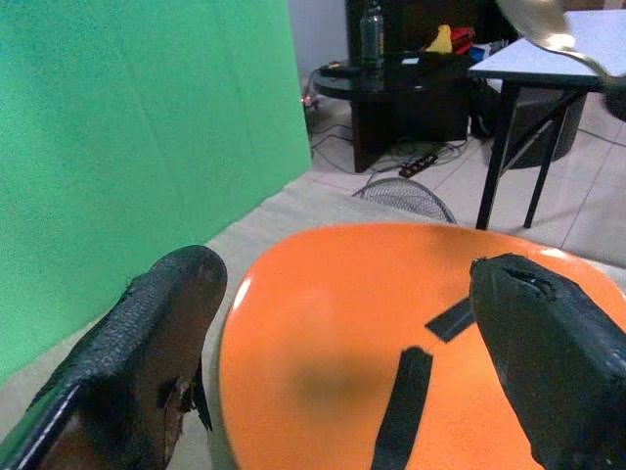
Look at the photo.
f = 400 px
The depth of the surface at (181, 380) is 2.9 inches.
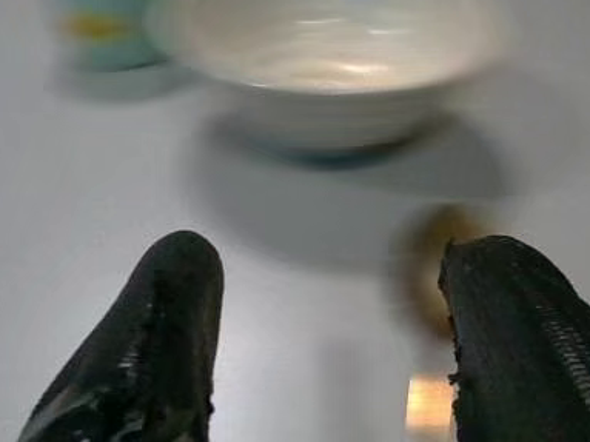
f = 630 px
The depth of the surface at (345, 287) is 9.7 inches.
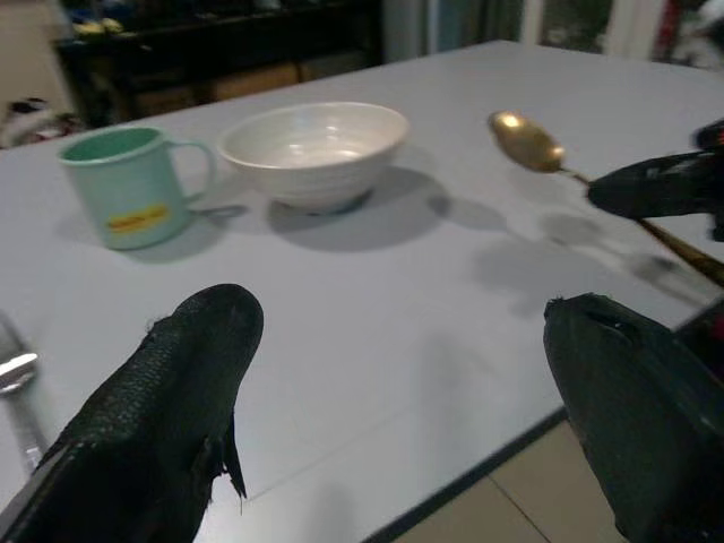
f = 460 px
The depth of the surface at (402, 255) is 13.2 inches.
